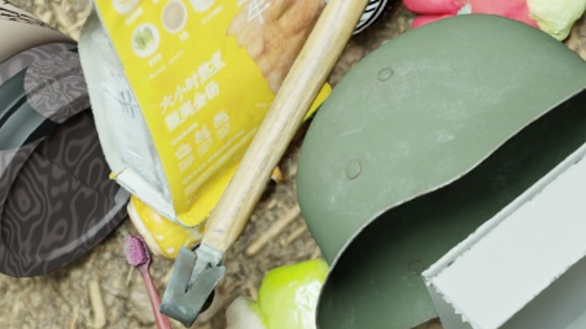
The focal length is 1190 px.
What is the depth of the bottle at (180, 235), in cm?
86.6
